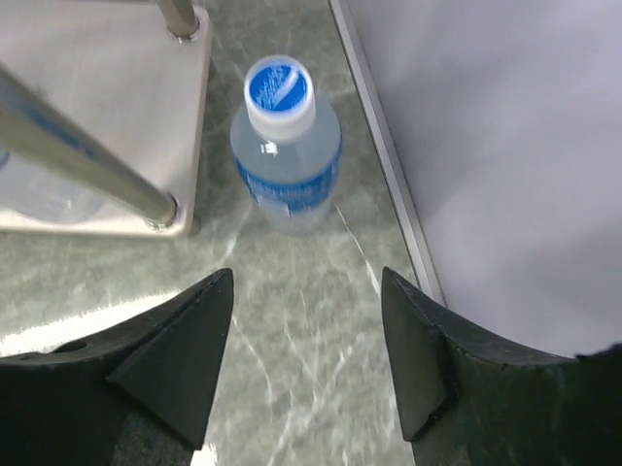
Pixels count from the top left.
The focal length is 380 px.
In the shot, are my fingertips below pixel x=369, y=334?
No.
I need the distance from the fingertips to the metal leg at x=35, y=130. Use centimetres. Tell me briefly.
Around 11.5 cm to the metal leg at x=35, y=130.
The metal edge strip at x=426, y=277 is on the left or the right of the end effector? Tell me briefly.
Pretty sure it's right.
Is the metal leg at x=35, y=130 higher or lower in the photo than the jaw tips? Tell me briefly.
In the photo, the metal leg at x=35, y=130 appears higher than the jaw tips.
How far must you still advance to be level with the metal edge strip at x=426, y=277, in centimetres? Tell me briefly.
About 11.5 cm, forward only.
